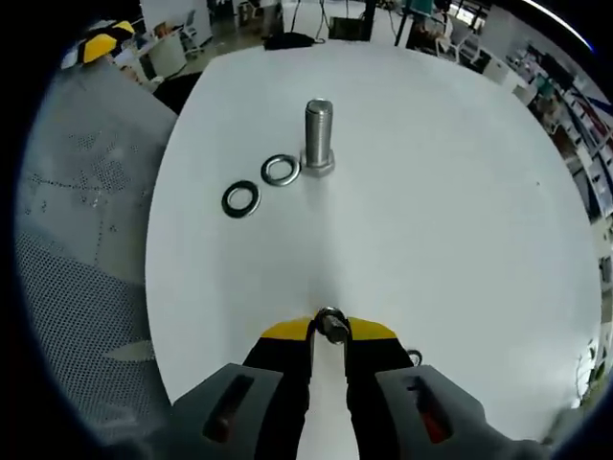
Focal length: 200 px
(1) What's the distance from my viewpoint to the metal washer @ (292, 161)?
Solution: About 178 mm.
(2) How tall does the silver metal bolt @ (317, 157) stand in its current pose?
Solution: About 68 mm.
